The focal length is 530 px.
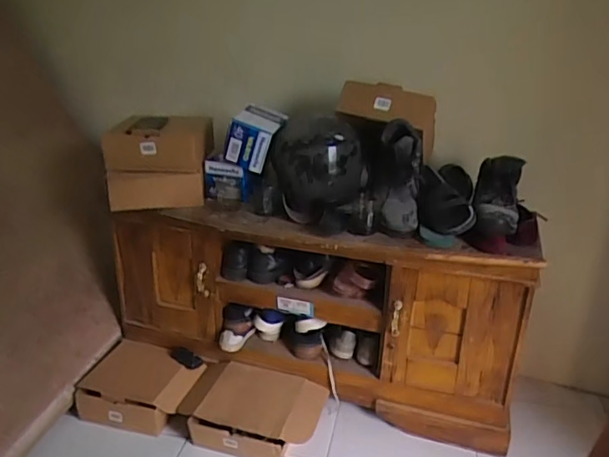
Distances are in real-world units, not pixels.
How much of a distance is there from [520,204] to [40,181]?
1.310 m

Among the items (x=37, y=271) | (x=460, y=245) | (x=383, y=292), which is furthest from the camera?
(x=37, y=271)

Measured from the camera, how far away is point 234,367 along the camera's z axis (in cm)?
154.3

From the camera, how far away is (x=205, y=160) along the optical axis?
55.61 inches

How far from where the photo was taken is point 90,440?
1.408 m

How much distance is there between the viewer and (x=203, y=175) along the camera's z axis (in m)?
1.405

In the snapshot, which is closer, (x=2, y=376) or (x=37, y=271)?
(x=2, y=376)

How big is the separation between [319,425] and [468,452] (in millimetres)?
400

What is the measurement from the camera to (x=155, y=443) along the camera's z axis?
4.650 feet

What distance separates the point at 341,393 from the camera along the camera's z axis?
1500 millimetres

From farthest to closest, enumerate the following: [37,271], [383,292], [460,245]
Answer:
[37,271] → [383,292] → [460,245]

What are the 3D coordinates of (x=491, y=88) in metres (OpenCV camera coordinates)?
(0.366, -0.272, 1.050)

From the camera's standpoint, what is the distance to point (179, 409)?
142.0 centimetres

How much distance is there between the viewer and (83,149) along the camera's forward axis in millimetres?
1579

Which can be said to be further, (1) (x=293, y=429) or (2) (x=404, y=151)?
(1) (x=293, y=429)

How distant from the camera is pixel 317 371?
5.016 ft

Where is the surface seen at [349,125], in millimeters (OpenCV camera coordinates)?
(115, -266, 1387)

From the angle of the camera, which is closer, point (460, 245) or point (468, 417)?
point (460, 245)

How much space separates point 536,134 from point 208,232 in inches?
32.68

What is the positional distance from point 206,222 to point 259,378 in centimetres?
49.0

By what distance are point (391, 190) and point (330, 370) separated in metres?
0.558

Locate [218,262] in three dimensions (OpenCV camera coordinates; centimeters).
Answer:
(-23.1, 9.3, 144.2)

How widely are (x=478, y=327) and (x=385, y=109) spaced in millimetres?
609
